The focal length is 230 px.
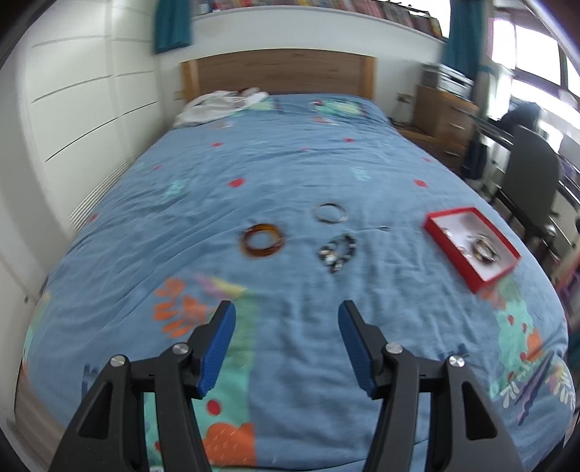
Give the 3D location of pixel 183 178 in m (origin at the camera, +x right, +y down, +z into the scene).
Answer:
(-0.319, -0.176, 0.611)

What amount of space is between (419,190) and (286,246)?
0.453 meters

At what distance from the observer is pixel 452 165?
5.293 ft

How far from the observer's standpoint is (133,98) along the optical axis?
3.538 ft

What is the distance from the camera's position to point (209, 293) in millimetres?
323

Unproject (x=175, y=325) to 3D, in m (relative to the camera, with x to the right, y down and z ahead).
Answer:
(-0.170, 0.130, 0.284)

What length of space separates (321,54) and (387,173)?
1.423 m

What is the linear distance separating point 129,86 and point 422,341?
1908 millimetres

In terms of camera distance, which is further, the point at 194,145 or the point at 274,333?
the point at 194,145

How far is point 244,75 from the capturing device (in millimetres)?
1428

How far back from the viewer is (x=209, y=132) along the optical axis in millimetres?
997

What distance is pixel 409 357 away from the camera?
0.214 ft

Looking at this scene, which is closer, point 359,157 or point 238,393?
point 238,393

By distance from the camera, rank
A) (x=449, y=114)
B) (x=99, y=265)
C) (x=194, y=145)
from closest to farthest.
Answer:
(x=99, y=265), (x=194, y=145), (x=449, y=114)

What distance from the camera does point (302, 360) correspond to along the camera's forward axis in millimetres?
255

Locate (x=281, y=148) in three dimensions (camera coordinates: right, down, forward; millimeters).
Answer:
(-30, -314, 766)

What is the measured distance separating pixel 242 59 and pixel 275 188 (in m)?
1.535

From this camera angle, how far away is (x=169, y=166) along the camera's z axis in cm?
69.6

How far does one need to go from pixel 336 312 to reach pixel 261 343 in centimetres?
11.6

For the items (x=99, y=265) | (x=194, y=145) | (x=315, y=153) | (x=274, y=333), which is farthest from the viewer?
(x=194, y=145)

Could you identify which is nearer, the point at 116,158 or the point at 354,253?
the point at 354,253

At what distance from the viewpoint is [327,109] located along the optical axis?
1261 mm

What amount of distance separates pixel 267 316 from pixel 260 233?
6.72 inches
